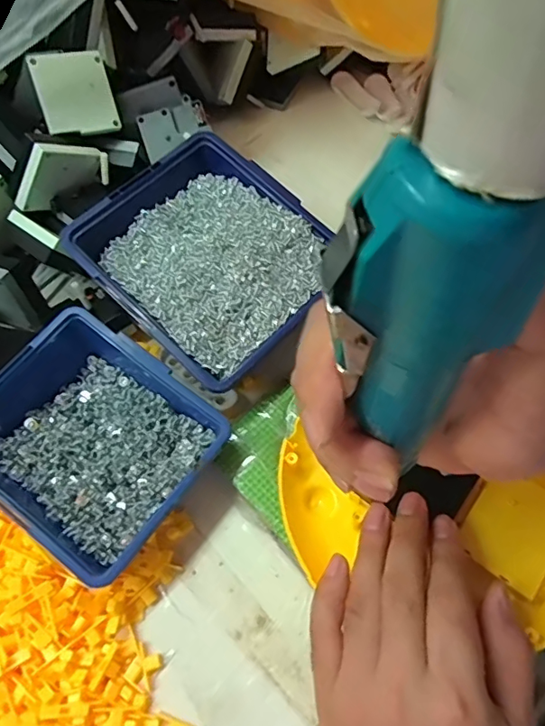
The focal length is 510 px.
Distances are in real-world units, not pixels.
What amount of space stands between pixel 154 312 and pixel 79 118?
0.175 metres

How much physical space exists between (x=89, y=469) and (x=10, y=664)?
0.366 ft

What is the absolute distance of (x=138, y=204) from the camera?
1.252 ft

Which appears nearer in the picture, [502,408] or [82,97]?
[502,408]

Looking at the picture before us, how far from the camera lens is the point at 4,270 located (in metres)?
0.368

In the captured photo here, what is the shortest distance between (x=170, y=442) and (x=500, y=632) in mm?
213

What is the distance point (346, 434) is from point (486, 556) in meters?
0.156

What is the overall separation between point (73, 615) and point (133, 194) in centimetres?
28.2

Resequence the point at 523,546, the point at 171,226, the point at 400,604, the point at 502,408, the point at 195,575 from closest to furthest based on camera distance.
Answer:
the point at 502,408, the point at 400,604, the point at 523,546, the point at 195,575, the point at 171,226

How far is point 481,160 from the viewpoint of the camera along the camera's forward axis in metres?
0.089

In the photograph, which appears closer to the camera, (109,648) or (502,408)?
(502,408)

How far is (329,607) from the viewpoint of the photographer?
10.28 inches

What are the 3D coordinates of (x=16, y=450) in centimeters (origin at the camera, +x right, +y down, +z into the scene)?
(-16.6, 5.7, 33.6)

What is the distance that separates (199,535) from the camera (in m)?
0.334

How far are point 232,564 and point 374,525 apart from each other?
3.93 inches

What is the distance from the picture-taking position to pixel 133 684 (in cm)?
29.3

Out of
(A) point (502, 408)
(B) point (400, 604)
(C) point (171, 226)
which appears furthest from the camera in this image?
(C) point (171, 226)

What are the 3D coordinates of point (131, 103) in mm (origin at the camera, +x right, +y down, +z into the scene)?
(-115, -212, 419)

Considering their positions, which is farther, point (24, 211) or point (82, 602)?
point (24, 211)

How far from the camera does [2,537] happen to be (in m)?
0.318

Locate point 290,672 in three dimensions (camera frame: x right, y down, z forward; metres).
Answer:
(0.011, 0.177, 0.295)

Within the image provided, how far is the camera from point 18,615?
29.4 cm

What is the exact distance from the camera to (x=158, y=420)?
1.120 feet
